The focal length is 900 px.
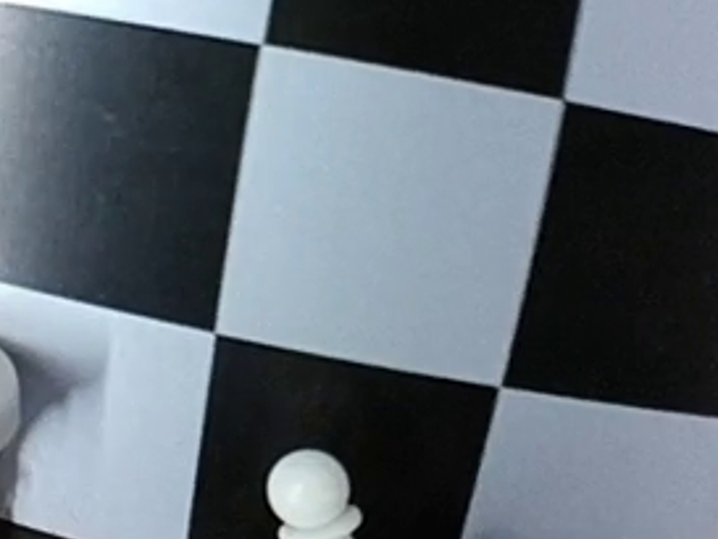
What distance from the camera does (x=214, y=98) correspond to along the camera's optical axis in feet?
0.30

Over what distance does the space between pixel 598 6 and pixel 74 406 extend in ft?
0.24

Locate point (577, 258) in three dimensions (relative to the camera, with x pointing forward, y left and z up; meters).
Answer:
(0.094, -0.023, 0.001)

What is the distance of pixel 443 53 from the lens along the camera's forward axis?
0.293 feet

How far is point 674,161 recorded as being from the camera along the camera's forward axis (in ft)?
0.30

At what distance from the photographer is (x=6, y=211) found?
96 millimetres

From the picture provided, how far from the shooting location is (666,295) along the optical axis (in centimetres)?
9.4

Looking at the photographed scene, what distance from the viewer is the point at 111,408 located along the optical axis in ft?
0.33

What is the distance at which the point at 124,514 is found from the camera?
10.5cm

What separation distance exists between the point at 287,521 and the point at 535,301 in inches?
1.36

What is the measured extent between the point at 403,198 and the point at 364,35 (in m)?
0.02

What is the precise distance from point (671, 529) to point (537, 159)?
0.157 ft

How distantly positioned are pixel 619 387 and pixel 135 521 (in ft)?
0.19

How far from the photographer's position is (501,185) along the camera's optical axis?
9.2 cm

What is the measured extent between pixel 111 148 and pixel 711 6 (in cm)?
6.5

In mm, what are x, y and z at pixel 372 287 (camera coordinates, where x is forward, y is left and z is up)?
(96, -1, -2)

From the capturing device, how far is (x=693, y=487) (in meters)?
0.10

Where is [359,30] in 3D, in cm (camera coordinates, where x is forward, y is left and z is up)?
(8.9, 0.0, 2.4)
